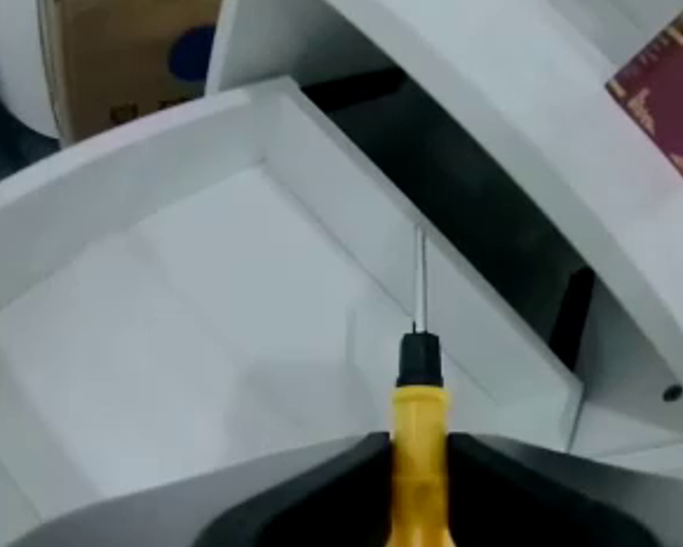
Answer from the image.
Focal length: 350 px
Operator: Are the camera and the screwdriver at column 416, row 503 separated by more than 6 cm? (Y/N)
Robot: Y
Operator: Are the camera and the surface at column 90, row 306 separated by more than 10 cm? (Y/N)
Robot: Y
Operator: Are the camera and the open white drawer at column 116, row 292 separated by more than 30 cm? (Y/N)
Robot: N
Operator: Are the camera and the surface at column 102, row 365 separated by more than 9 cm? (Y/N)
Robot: Y
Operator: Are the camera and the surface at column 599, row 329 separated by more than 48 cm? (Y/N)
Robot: N
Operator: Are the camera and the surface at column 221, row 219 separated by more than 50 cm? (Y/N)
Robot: N
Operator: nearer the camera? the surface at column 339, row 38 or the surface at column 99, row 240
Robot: The surface at column 99, row 240
